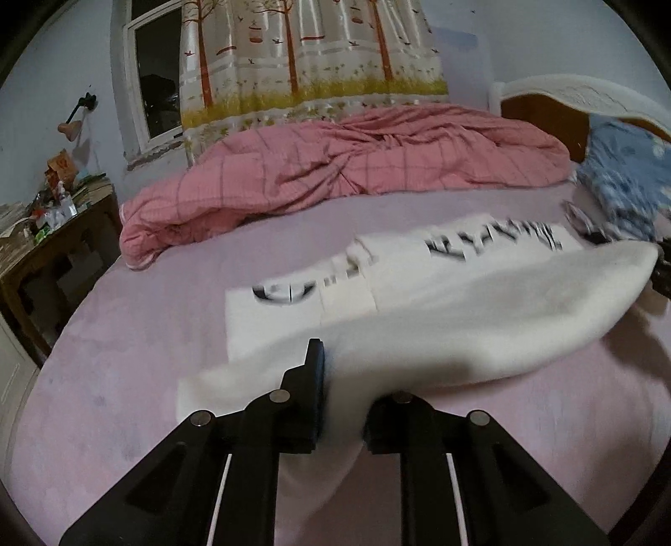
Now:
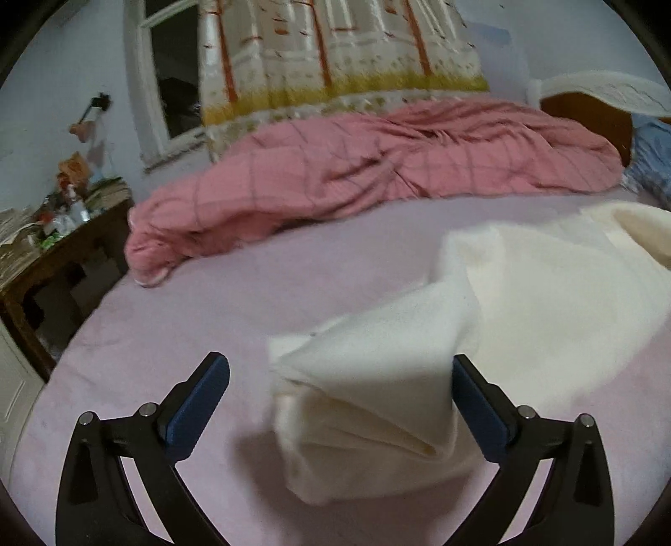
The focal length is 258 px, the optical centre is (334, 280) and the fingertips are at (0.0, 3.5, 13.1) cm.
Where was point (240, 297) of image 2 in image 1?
[209, 273]
